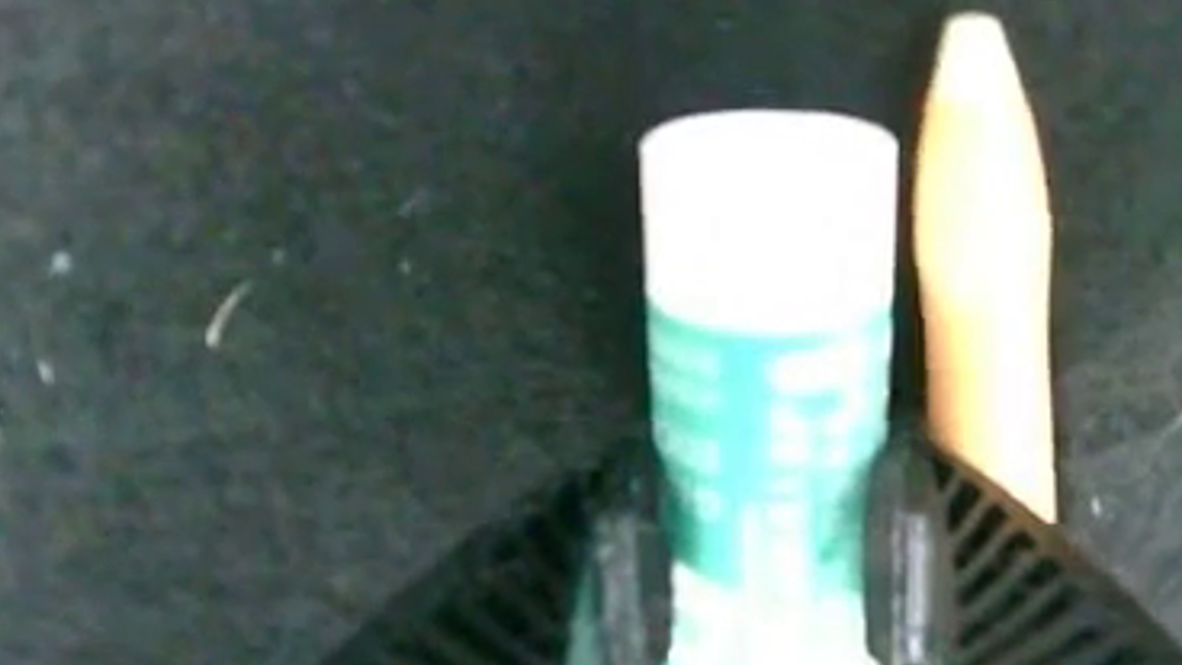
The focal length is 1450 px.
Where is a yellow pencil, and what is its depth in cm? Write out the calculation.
Location: (984, 194)
Edges: (917, 267), (1048, 266)
Size in pixels = √((1048 − 917)² + (267 − 266)²) = 131 px
Real size ≈ 1.2 cm
Depth = focal length × real size ÷ size in pixels = 1450 × 1.2 ÷ 131 = 13.3 cm
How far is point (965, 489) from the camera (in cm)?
12.4
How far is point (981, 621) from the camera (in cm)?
10.6
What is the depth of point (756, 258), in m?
0.117
